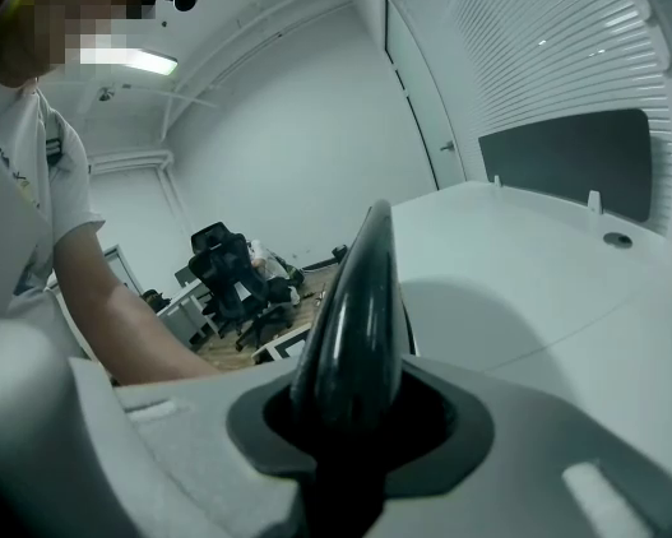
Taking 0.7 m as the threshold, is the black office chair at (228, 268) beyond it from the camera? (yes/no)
Yes
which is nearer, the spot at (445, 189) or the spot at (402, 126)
The spot at (445, 189)
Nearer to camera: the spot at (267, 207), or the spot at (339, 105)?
The spot at (339, 105)
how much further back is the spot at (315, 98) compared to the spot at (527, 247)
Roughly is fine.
Roughly 1.6 m
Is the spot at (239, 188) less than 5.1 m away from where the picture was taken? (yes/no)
Yes
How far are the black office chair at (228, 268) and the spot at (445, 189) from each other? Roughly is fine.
Roughly 1.8 m
